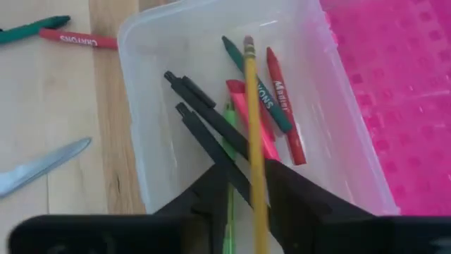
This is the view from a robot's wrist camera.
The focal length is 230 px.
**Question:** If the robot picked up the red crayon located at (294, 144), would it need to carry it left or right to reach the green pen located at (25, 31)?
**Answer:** left

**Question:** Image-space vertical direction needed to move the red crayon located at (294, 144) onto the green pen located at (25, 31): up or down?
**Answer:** up

